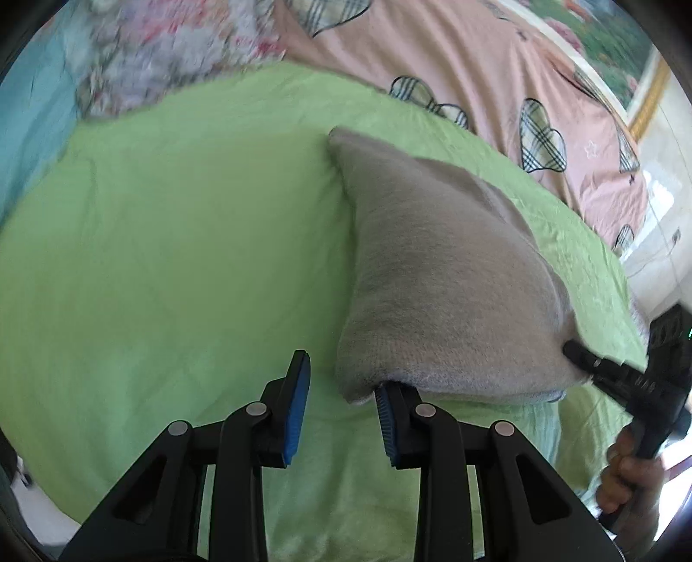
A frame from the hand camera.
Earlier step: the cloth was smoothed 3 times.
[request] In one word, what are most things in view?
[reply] Fabrics
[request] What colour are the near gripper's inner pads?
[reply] They are blue.
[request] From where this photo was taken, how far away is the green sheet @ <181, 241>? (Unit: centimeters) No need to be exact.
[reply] 16 cm
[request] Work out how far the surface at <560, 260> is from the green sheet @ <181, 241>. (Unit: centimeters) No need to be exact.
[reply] 60 cm
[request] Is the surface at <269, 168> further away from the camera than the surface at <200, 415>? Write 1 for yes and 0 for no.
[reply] 1
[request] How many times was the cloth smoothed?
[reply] The cloth was smoothed 3 times.
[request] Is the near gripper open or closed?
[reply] The near gripper is open.
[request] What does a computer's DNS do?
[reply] Turns domain names into IP addresses
